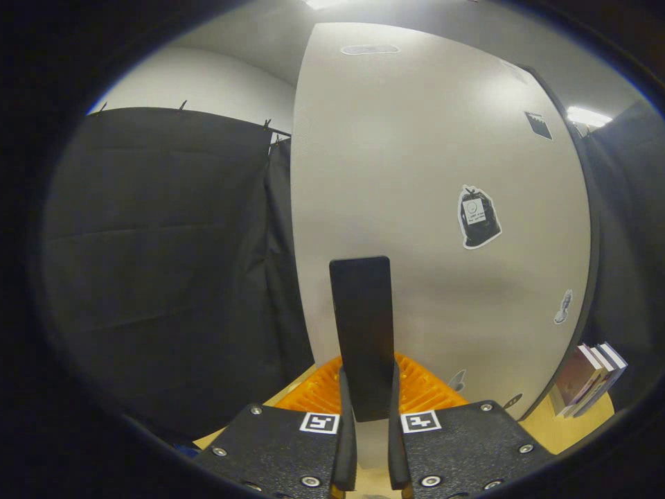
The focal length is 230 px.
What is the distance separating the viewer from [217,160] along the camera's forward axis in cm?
100.6

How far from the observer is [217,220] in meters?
1.011

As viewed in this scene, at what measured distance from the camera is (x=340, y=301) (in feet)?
0.384

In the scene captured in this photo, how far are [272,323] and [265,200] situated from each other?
30.55 inches

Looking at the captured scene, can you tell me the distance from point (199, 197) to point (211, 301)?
55.4cm

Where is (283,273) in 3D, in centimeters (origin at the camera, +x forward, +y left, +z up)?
(114.8, 25.4, -13.7)

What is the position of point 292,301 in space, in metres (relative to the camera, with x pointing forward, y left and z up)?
(1.117, 0.209, -0.295)

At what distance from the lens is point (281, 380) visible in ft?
3.434

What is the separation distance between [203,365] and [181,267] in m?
0.524

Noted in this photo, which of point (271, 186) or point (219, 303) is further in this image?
point (271, 186)

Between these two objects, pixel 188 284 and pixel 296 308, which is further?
pixel 296 308

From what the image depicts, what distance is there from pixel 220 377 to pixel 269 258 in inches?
30.43

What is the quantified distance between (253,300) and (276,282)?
0.165 metres

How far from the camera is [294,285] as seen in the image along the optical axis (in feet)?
3.688

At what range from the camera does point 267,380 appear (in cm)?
101.3

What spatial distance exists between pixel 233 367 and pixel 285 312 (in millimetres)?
450

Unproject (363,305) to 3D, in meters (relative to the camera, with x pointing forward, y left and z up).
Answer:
(0.118, -0.016, -0.035)

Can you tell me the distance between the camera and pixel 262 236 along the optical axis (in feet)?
3.918

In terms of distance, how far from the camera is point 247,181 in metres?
1.166

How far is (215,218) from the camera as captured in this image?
998 millimetres

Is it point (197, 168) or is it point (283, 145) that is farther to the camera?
point (283, 145)
